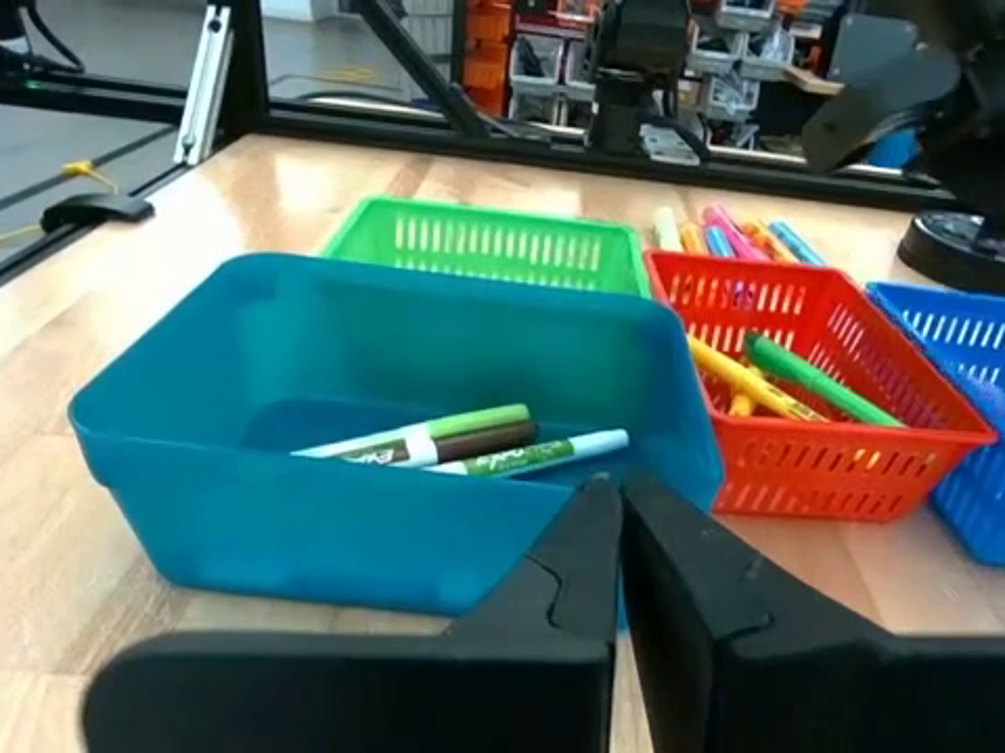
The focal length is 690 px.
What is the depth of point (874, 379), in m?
0.321
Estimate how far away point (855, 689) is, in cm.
4.0
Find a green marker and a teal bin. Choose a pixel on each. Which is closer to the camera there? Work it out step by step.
Green marker: pixel (777, 362), depth ≈ 34.1 cm
Teal bin: pixel (317, 352), depth ≈ 29.3 cm
Comparison: 29.3 < 34.1
Answer: teal bin
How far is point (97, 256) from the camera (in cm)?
40.6
